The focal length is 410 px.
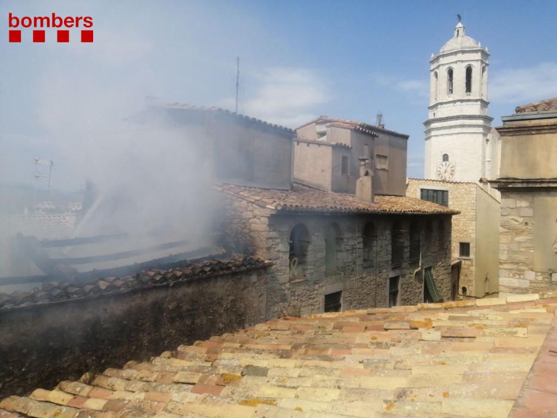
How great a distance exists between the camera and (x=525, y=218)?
7.64 metres

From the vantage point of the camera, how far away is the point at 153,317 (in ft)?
20.9

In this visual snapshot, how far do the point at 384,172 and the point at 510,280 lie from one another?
9938mm

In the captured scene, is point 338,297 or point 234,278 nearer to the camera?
point 234,278

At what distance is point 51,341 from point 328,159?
10.7 meters

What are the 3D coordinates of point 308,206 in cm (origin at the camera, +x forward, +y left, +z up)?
(955, -70, 6)

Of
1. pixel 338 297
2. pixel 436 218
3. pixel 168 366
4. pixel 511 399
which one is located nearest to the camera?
pixel 511 399

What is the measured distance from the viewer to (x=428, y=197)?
22.1 m

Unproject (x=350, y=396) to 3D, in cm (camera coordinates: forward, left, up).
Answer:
(317, -55, -144)

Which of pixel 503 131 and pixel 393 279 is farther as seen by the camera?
pixel 393 279

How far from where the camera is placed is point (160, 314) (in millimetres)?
6457

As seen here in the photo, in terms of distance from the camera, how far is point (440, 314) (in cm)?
546

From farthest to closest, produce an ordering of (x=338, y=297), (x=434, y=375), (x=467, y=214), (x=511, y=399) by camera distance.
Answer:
(x=467, y=214) → (x=338, y=297) → (x=434, y=375) → (x=511, y=399)

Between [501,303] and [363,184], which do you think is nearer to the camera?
[501,303]

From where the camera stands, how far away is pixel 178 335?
6.74 metres

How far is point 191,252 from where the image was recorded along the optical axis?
27.2 ft

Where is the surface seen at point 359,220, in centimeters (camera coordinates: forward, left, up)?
(1212, -236, -34)

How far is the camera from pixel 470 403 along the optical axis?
2533 millimetres

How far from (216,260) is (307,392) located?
444 cm

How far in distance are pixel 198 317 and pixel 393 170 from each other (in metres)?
13.1

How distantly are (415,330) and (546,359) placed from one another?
2.02m

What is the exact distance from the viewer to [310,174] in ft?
47.6

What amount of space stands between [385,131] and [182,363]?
47.7 ft
